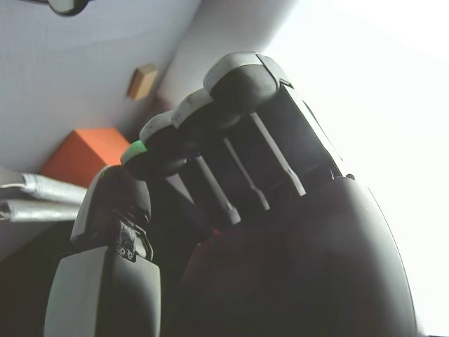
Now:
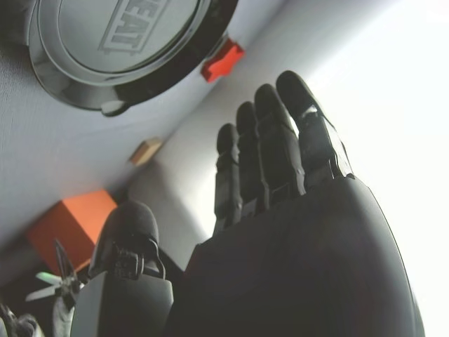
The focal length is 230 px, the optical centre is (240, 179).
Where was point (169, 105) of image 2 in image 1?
[154, 15]
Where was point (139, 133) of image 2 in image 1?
[128, 56]
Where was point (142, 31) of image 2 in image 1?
out of view
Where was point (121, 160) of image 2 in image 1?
[117, 94]
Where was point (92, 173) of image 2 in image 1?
[88, 110]
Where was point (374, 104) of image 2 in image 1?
out of view
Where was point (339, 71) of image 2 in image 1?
out of view
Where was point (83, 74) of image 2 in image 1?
out of view
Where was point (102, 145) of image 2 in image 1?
[86, 72]
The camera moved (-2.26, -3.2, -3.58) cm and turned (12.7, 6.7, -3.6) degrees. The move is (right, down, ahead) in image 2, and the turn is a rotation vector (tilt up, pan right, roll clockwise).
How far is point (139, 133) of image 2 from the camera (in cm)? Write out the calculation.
Same point in image 1: (128, 56)
Lens distortion: small
With the camera's turn undone = (128, 56) rotated by (-12.7, -6.7, 3.6) degrees = (111, 103)
Shift in y = 103 − 133 = -30 px
Pixels from centre = 103 − 179 = -76 px
Depth = (focal length × move down − pixels from centre × move ahead) ÷ shift = (230 × (-3.2) − (-76) × (-3.58)) ÷ (-30) = (-736 − 272.08) ÷ (-30) = -1008.08 ÷ (-30) = 33.6 cm
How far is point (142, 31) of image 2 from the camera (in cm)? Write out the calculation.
Same point in image 1: out of view, so can't triangulate
Estimated depth ≈ 17.5 cm
